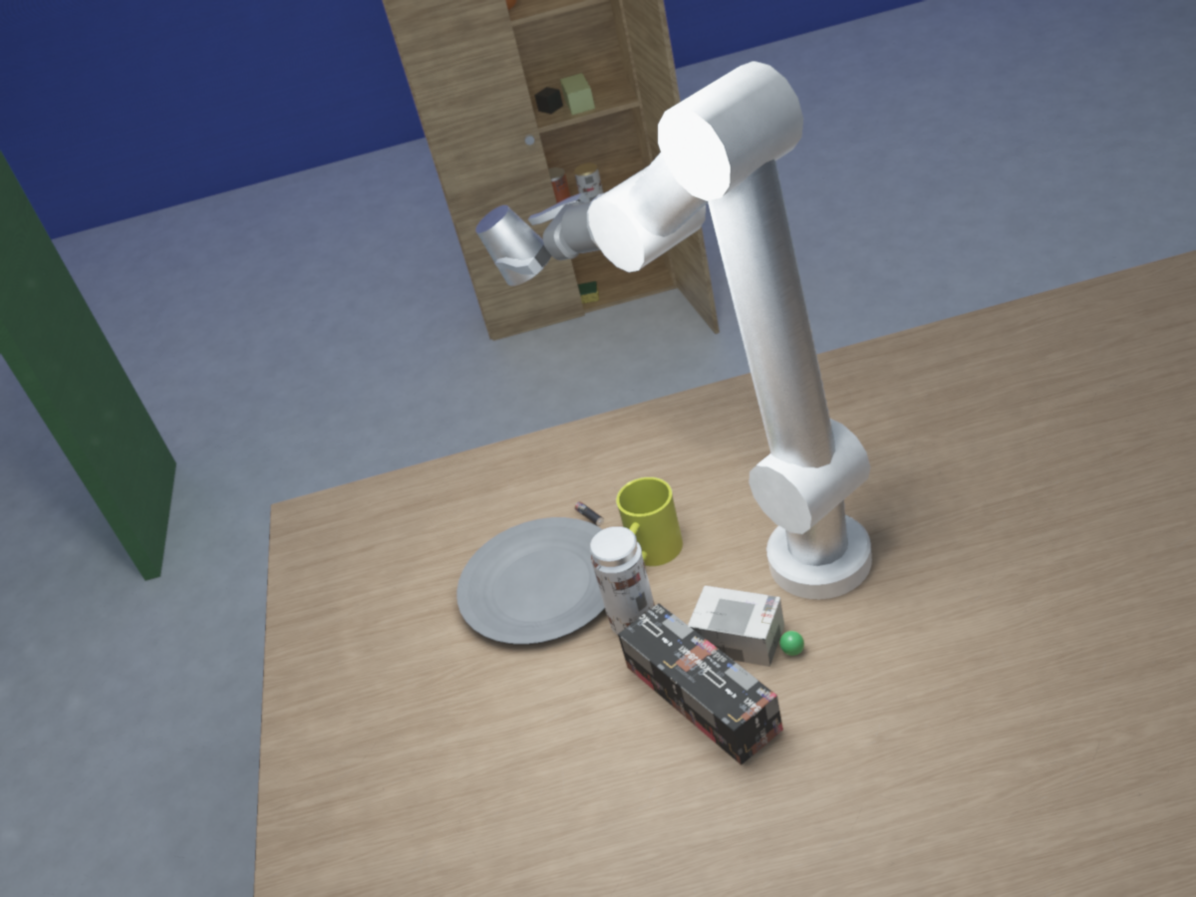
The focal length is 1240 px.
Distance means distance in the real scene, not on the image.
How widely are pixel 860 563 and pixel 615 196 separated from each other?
0.539 meters

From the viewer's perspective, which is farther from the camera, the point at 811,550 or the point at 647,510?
the point at 647,510

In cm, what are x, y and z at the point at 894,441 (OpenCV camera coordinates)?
(41.4, -1.0, 173.2)

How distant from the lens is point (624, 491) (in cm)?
163.2

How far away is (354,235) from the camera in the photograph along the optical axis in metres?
4.313

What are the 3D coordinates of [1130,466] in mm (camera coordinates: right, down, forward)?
(690, 24, 1605)

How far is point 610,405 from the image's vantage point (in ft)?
10.830

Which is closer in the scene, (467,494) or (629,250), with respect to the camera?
(629,250)

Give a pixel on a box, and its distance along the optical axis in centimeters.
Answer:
(702, 683), 139.9 centimeters

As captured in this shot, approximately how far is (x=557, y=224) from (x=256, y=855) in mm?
853

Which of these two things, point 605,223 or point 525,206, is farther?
point 525,206

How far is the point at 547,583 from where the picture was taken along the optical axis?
165.3cm

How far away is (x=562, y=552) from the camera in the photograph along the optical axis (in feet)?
5.550

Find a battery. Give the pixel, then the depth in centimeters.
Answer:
(589,513), 172.5 centimeters

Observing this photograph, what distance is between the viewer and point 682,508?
1.715 meters

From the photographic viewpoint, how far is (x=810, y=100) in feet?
14.403

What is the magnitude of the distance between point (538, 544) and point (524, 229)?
435mm

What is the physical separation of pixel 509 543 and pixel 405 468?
0.914 ft

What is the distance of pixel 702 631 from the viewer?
58.29 inches
